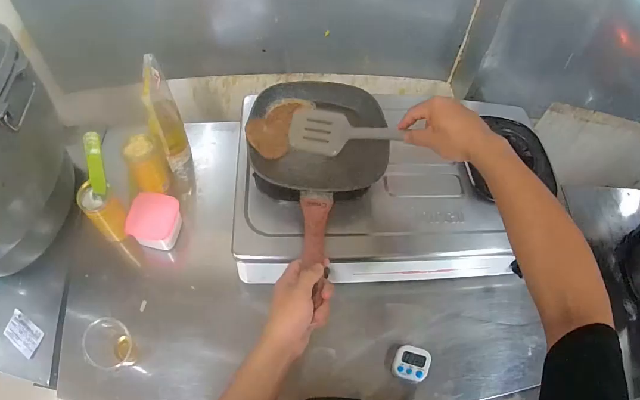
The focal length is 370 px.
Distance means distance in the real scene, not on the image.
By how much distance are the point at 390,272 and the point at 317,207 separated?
21.0 cm

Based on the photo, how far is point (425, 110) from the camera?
18.85 inches

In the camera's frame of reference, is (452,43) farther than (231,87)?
No

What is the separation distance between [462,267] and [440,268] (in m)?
0.05

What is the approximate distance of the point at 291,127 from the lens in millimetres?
661

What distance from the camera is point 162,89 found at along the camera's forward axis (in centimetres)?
63.3

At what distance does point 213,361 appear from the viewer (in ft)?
1.96

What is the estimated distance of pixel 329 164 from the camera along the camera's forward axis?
0.62 metres

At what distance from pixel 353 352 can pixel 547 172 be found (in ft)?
1.79

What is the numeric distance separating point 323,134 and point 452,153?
264 millimetres

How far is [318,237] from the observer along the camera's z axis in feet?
1.79

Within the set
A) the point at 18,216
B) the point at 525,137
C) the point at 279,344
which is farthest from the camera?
the point at 525,137

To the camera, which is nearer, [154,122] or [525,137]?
[154,122]

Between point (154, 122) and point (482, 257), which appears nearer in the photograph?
point (154, 122)

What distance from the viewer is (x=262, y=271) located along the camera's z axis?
63.9 cm

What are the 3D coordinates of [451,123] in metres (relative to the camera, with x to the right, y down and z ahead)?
(0.171, -0.097, 0.442)

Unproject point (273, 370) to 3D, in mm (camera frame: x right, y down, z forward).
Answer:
(-51, 205, 406)

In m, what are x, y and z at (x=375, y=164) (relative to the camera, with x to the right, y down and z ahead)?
(0.096, -0.061, 0.620)

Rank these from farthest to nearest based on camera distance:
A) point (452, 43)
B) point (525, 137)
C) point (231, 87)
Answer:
point (231, 87) → point (452, 43) → point (525, 137)

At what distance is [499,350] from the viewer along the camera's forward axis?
2.144 feet

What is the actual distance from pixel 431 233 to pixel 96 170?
2.069 feet

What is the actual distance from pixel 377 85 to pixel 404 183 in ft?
1.43

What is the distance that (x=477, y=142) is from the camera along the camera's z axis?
43.1cm
